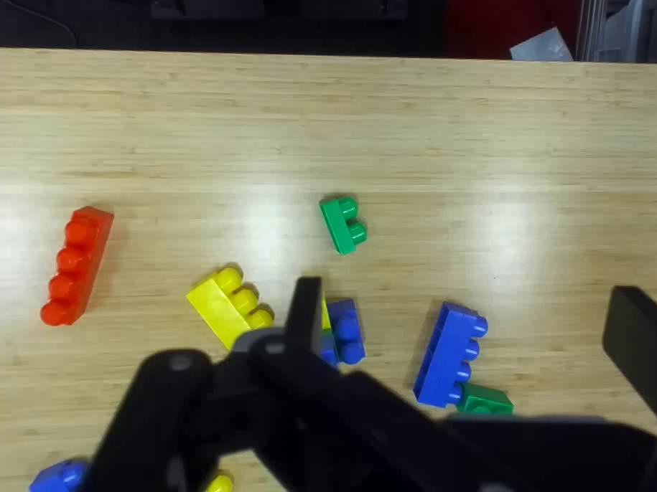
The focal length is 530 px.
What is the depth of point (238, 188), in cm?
60.6
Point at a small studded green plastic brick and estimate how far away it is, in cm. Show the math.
Pixel: (483, 399)
Endpoints: (462, 396), (512, 408)
Apparent span = sqrt((512 - 462)**2 + (408 - 396)**2) = 51 px
True span ~ 6.5 cm
Distance = focal length * true span / apparent span = 530 * 6.5 / 51 = 67.5 cm
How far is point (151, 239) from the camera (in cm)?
60.8
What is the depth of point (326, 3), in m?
1.689
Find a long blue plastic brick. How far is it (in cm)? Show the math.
Pixel: (445, 371)
Endpoints: (432, 404), (467, 309)
Apparent span = sqrt((467 - 432)**2 + (404 - 309)**2) = 101 px
True span ~ 13.1 cm
Distance = focal length * true span / apparent span = 530 * 13.1 / 101 = 68.7 cm
